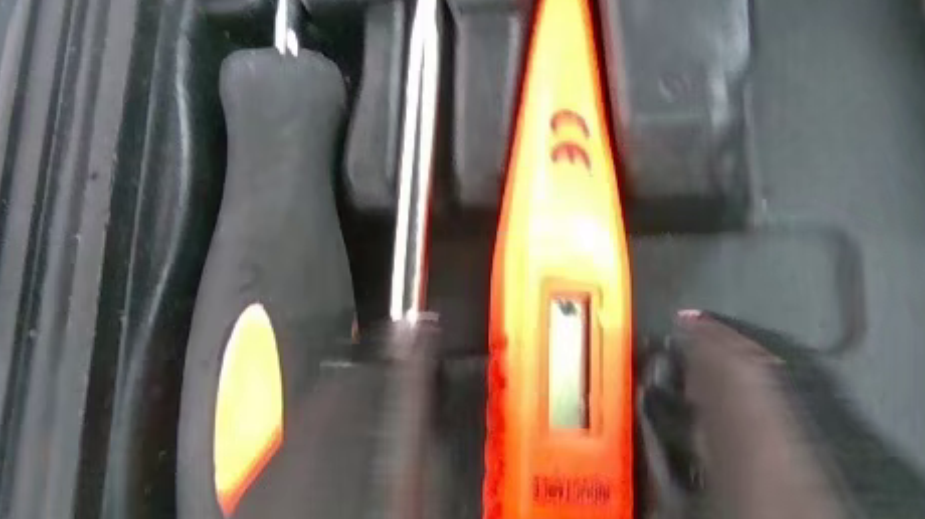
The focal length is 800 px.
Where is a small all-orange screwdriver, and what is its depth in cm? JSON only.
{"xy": [558, 379], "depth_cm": 9.3}
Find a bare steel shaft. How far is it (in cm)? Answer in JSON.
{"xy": [421, 95], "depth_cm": 11.3}
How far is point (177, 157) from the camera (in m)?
0.113
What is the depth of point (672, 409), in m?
0.097
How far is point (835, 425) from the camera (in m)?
0.077
